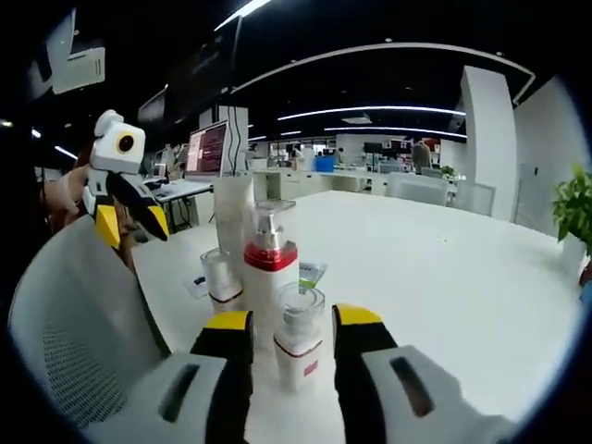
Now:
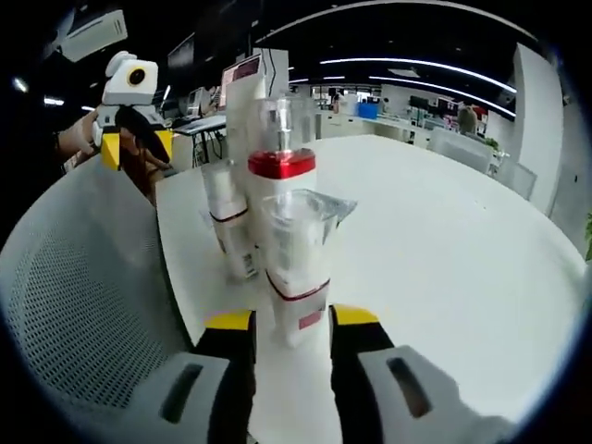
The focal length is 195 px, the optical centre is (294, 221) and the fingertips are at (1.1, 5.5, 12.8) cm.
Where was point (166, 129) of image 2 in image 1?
[156, 205]
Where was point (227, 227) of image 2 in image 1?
[227, 306]
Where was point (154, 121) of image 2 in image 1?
[145, 194]
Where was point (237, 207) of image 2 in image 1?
[234, 290]
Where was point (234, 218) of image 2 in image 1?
[232, 299]
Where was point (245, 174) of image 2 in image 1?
[241, 264]
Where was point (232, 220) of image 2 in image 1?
[231, 301]
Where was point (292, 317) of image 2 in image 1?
[297, 369]
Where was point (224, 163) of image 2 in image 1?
[220, 252]
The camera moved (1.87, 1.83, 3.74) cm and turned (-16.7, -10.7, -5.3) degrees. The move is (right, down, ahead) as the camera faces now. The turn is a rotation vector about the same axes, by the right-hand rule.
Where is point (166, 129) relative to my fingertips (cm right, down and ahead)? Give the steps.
Match in image 1: (156, 205)
Lens distortion: too large to triangulate
Depth by eye ≈ 16.8 cm
Right of the camera ≈ -14.5 cm
Down from the camera ≈ -10.4 cm
Offset = (right, down, depth) - fingertips = (-14.5, -10.4, 16.8) - (1.1, 5.5, 12.8) = (-15.6, -15.9, 4.0) cm
Between the fingers? no
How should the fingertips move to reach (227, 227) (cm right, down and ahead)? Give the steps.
Match in image 1: (227, 306)
Lens distortion: too large to triangulate
Depth by eye ≈ 14.4 cm
Right of the camera ≈ -5.1 cm
Down from the camera ≈ 0.4 cm
Offset = (right, down, depth) - fingertips = (-5.1, 0.4, 14.4) - (1.1, 5.5, 12.8) = (-6.2, -5.1, 1.6) cm
Between the fingers? no
